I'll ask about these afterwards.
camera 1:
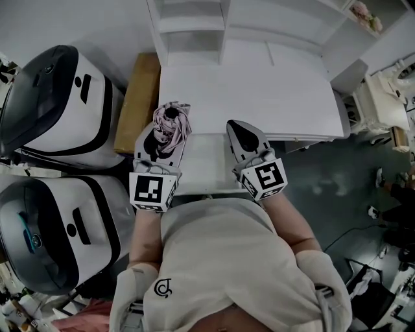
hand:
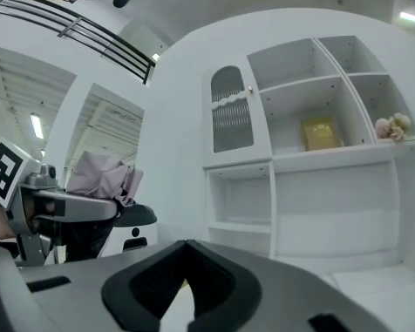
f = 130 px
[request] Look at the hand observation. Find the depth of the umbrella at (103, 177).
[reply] approx. 12.2 centimeters
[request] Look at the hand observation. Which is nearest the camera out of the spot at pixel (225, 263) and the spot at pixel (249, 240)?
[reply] the spot at pixel (225, 263)
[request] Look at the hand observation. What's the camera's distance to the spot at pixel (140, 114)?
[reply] approx. 173.9 centimeters
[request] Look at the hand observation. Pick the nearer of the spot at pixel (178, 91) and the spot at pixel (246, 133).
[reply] the spot at pixel (246, 133)
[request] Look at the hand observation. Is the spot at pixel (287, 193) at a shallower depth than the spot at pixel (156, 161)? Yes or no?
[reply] yes
